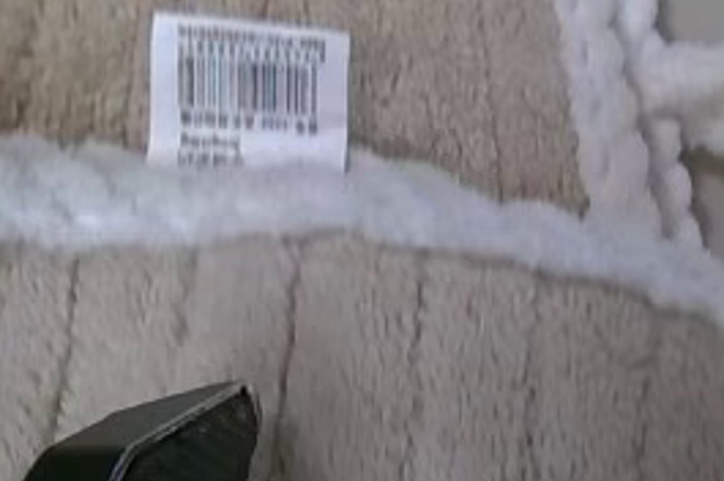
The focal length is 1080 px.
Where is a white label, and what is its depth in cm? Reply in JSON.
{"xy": [249, 86], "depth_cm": 12.9}
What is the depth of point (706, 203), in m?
0.148
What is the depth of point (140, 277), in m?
0.113
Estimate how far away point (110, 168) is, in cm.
11.7
